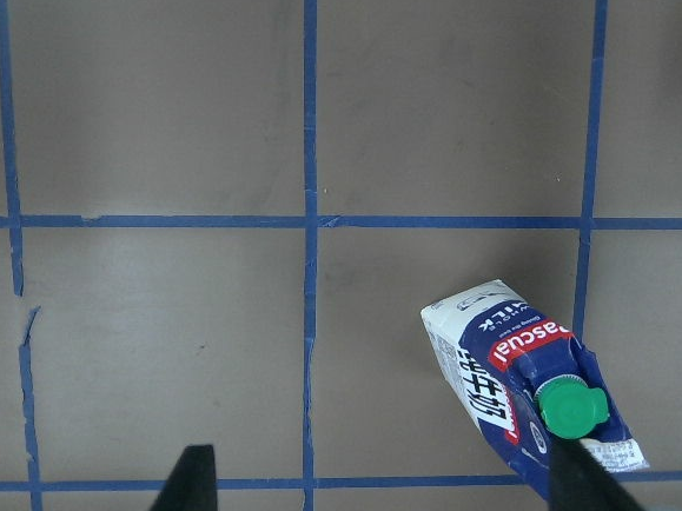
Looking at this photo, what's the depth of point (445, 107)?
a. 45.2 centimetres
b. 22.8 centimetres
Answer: a
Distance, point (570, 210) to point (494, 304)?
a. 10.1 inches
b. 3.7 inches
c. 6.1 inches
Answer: c
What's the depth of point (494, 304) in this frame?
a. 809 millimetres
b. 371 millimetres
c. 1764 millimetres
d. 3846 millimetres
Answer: b
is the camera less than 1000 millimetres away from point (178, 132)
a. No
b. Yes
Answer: b
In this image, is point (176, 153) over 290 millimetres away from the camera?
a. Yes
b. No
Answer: a
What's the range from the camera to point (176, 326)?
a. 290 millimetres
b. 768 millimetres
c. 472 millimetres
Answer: c
